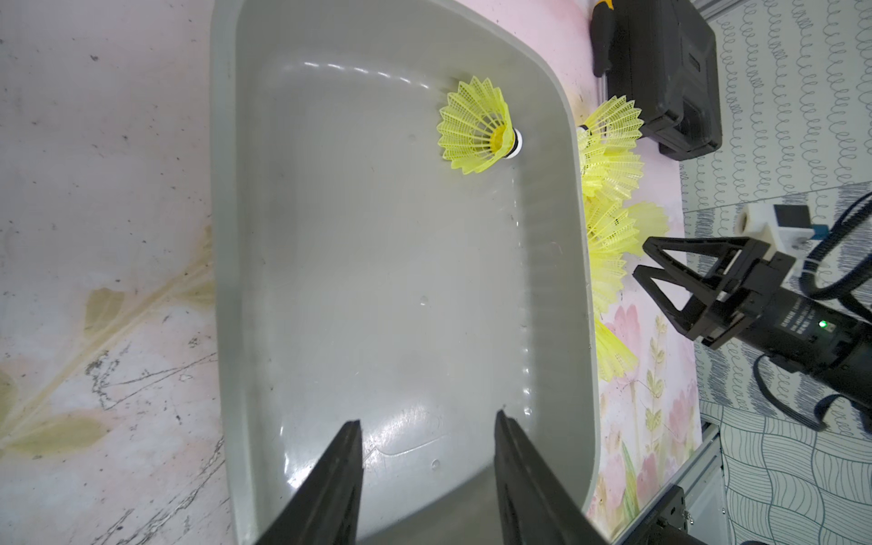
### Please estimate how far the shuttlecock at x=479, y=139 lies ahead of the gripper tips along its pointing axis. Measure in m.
0.202 m

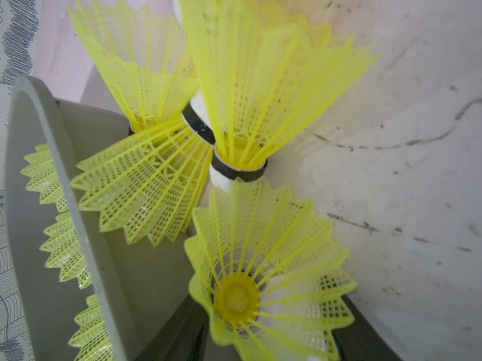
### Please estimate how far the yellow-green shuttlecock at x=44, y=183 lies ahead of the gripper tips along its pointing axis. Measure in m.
0.070 m

